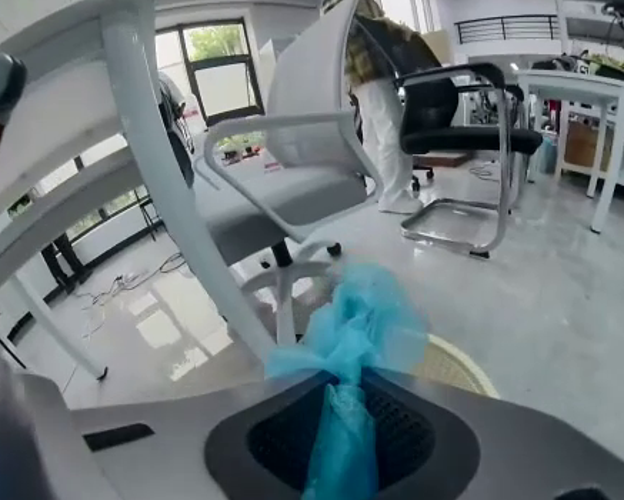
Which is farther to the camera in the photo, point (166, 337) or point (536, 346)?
point (166, 337)

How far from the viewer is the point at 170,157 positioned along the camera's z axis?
0.883 feet

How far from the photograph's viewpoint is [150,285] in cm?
131.8

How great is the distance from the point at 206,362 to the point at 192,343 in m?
0.145

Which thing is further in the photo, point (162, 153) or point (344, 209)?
point (344, 209)

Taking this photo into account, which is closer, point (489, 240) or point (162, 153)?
point (162, 153)

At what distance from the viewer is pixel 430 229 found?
959 mm

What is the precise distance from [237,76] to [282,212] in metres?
3.696

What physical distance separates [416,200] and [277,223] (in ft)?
3.484

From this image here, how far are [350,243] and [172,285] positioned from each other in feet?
3.588

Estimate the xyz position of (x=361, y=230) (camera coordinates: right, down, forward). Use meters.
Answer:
(0.260, -0.104, 1.105)

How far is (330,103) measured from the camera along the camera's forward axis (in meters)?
0.414

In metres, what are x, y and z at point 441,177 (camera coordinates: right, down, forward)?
(1.129, -0.664, 1.645)

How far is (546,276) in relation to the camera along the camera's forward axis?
0.493m

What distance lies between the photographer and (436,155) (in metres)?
2.025

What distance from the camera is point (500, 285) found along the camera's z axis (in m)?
0.545

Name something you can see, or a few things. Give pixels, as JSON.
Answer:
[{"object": "bin", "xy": [457, 365]}, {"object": "blue plastic wad", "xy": [344, 333]}]

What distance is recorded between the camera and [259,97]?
304.3cm
